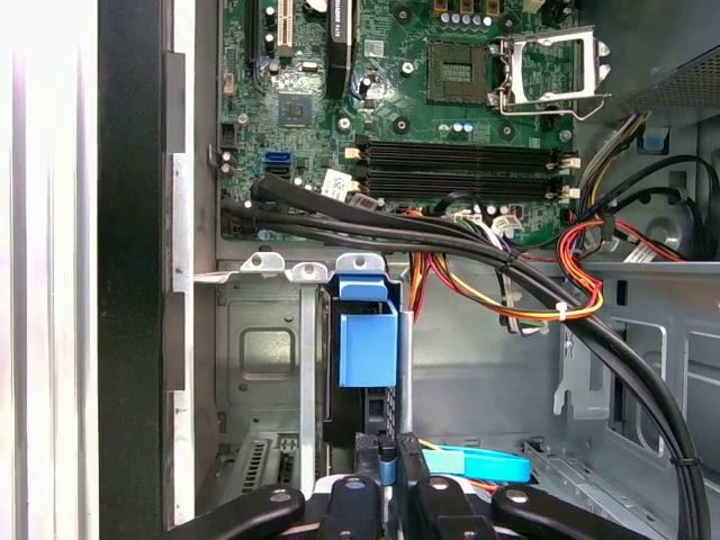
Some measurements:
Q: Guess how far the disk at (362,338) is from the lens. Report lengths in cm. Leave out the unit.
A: 16
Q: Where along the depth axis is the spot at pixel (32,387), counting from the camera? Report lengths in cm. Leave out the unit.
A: 30
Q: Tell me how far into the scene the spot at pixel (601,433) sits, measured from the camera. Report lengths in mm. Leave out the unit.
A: 287
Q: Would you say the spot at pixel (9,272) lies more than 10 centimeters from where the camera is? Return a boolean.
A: true
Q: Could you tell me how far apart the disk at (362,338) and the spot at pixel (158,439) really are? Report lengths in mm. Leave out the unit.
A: 73
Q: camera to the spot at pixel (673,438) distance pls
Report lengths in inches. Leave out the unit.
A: 8
